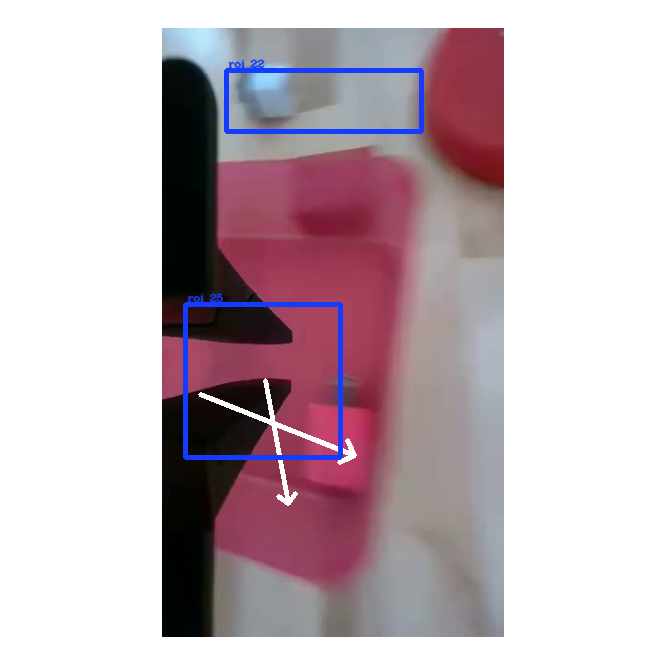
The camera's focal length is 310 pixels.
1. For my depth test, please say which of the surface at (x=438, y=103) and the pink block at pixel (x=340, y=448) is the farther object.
The surface at (x=438, y=103).
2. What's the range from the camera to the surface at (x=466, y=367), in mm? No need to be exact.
Approx. 181 millimetres.
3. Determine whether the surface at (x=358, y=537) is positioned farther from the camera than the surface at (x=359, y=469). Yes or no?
Yes.
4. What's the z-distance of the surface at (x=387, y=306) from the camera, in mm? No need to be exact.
Approx. 200 millimetres.
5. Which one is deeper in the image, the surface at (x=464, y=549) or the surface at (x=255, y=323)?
The surface at (x=464, y=549).
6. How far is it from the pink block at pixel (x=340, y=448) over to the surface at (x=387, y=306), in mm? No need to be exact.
Approx. 94 millimetres.
